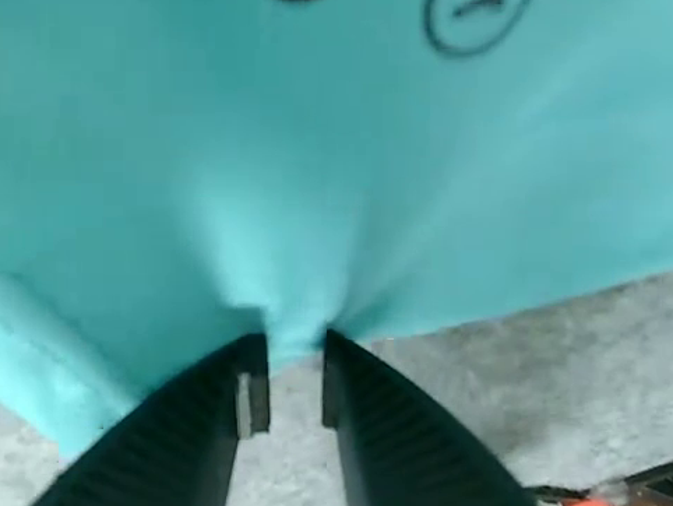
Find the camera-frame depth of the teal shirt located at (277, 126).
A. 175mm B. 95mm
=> B
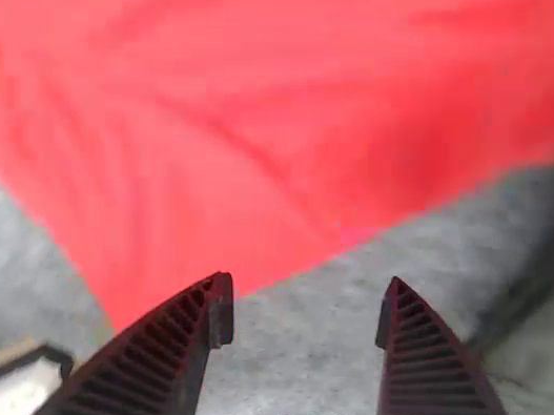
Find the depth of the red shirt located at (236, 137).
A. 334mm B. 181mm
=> B
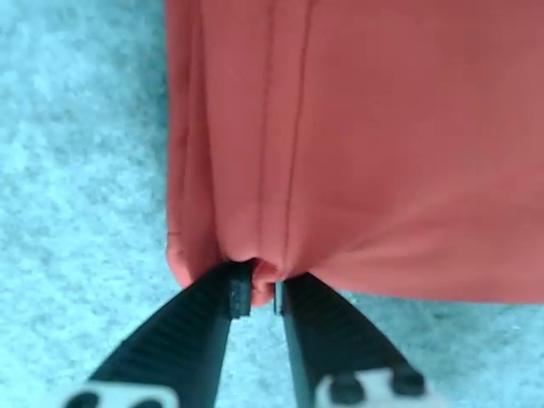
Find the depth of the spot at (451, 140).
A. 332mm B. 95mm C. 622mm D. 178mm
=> B
